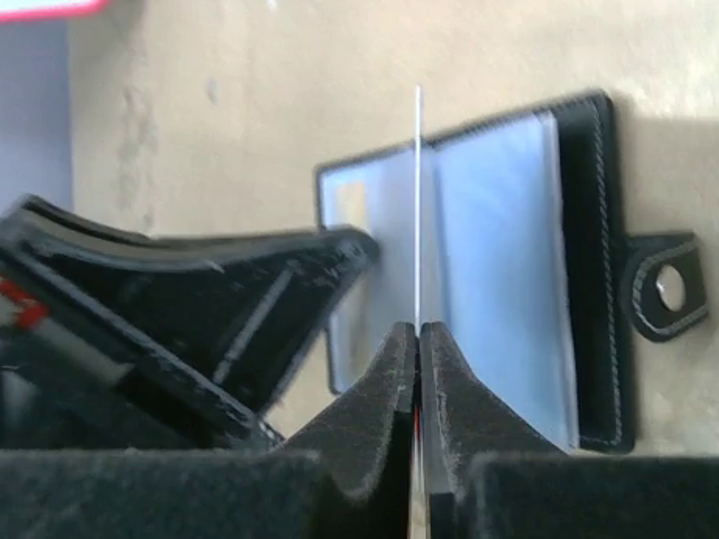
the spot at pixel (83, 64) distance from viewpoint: 0.622 metres.
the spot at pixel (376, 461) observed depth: 0.075 metres.
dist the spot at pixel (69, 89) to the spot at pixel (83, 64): 0.059 metres.
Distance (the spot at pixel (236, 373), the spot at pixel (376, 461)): 0.171 metres.
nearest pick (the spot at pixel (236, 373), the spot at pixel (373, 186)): The spot at pixel (236, 373).
